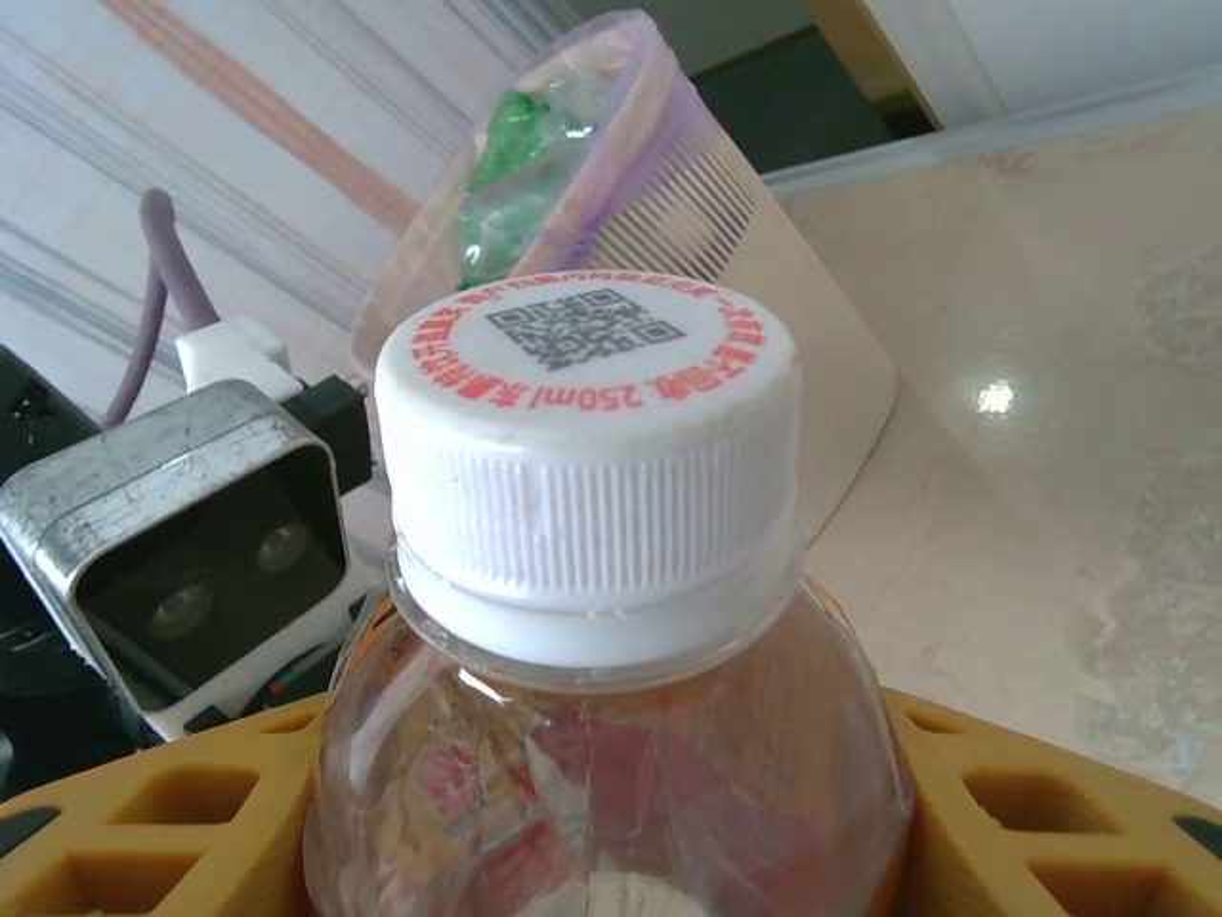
1. If the image is revealed gradually from the bottom up, which of the bottle at pixel [604, 711] or the white cap at pixel [592, 425] appears first? Format: JSON
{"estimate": "the bottle"}
2. Reading the picture upward from its lower edge, which comes last, the bottle at pixel [604, 711] or the white cap at pixel [592, 425]? Format: JSON
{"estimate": "the white cap"}
